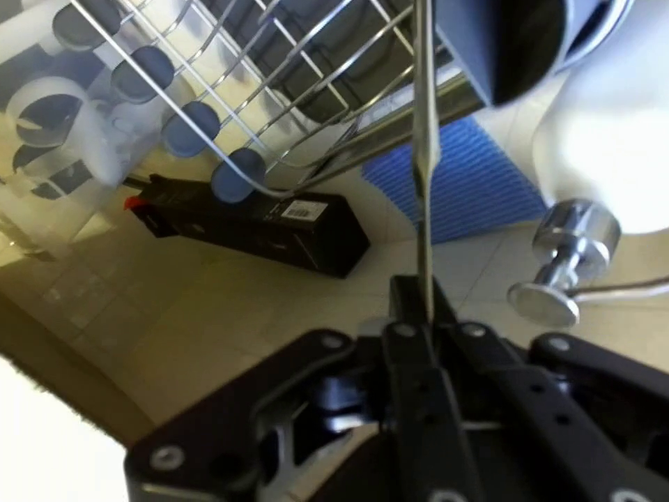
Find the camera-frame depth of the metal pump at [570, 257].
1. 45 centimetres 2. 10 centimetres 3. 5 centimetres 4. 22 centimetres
4
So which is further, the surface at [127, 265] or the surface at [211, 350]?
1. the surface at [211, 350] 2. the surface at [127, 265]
2
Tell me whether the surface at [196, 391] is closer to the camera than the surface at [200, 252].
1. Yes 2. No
1
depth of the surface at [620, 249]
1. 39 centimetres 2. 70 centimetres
1
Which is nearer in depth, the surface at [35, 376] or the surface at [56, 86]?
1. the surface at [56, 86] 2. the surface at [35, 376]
2
